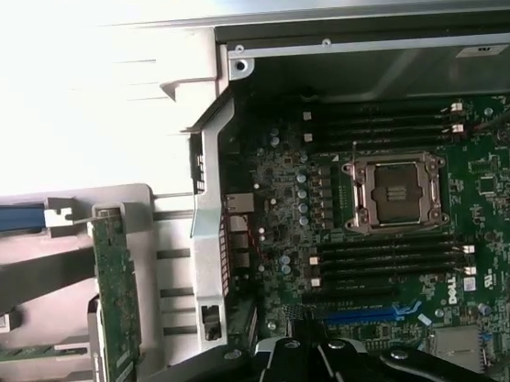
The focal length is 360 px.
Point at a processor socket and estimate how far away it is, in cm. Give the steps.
Location: (396, 194)
Edges: (354, 197), (439, 190)
Apparent span = √((439 - 354)² + (197 - 190)²) = 85 px
True span ≈ 8.3 cm
Depth = focal length × true span / apparent span = 360 × 8.3 / 85 = 35.2 cm
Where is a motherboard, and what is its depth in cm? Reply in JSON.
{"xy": [381, 217], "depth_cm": 35.1}
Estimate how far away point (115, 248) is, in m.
0.314
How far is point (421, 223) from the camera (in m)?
0.352
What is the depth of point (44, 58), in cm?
37.1
